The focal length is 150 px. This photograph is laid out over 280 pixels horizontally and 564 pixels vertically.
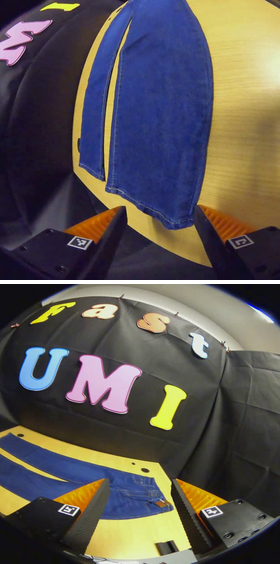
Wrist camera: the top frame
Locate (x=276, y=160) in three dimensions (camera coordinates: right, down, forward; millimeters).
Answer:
(105, 18, 72)

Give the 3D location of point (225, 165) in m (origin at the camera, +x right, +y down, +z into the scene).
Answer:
(0.076, 0.026, 0.109)

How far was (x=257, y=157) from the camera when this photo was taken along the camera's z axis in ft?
0.28

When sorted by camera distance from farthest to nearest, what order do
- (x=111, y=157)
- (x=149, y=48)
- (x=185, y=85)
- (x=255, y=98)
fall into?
(x=111, y=157) > (x=149, y=48) > (x=185, y=85) > (x=255, y=98)

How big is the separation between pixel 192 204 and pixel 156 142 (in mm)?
93

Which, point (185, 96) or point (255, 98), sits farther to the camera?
point (185, 96)

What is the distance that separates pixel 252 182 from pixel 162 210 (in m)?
0.12

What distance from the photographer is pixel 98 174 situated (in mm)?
324

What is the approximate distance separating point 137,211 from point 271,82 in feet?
0.88

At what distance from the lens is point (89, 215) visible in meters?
0.50

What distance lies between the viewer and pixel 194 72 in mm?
129

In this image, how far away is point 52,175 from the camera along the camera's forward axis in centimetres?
48.7

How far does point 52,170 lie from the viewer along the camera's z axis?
19.30 inches

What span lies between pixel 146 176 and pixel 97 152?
184mm

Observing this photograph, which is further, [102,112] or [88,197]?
[88,197]

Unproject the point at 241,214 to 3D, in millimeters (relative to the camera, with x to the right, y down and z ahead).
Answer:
(91, 78, 89)

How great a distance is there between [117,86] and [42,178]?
18.55 inches

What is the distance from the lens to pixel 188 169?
13.5 cm

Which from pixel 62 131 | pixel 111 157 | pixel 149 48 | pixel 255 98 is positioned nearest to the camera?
pixel 255 98

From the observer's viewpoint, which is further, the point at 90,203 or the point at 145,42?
the point at 90,203

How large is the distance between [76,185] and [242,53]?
0.69 metres

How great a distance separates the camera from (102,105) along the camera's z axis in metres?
0.32

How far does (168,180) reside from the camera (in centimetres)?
15.6
